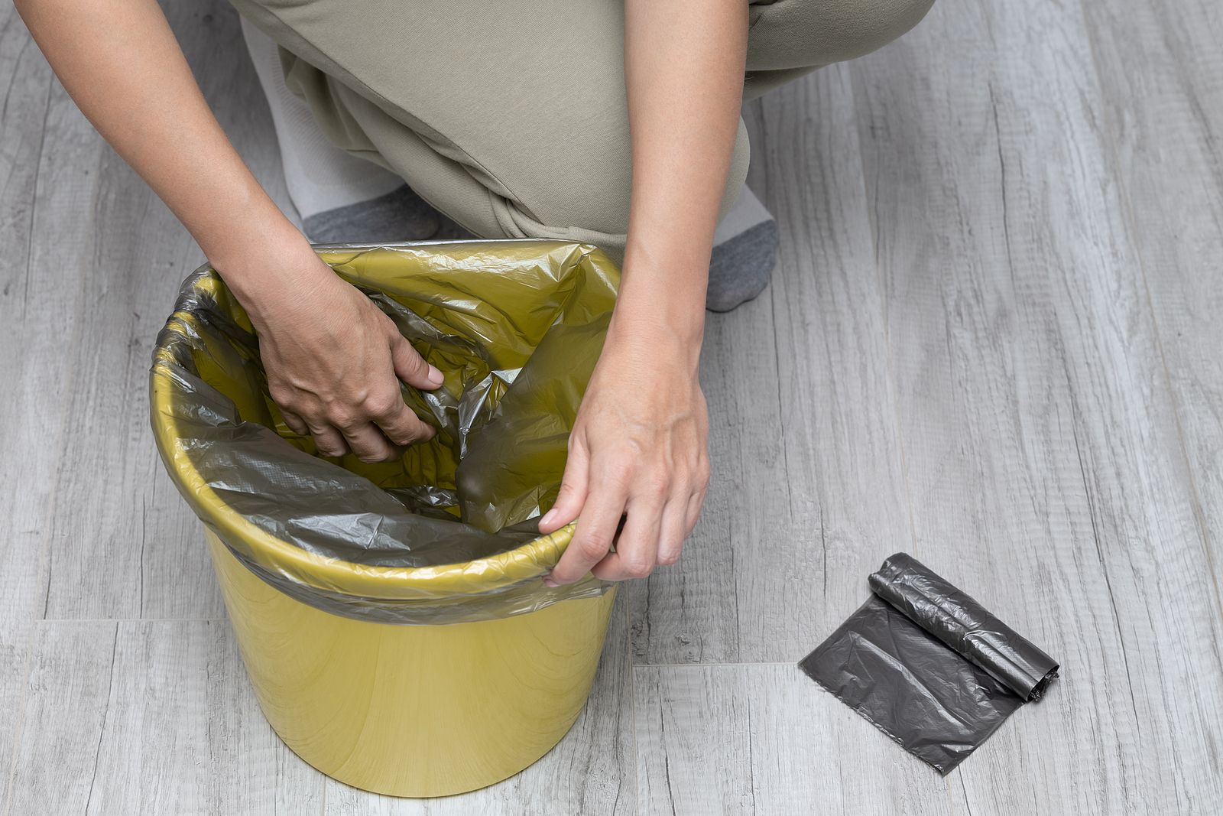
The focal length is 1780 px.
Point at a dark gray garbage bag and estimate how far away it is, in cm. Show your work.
Position in the image: (929, 663)
Opposite edges: (835, 632), (1036, 697)
Size in pixels = √((1036 - 835)² + (697 - 632)²) = 211 px
Physical size ≈ 12.5 cm
Depth = focal length × physical size / size in pixels = 1780 × 12.5 / 211 = 105.5 cm
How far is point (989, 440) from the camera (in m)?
1.160
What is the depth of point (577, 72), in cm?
99.2
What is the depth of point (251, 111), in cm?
127.6
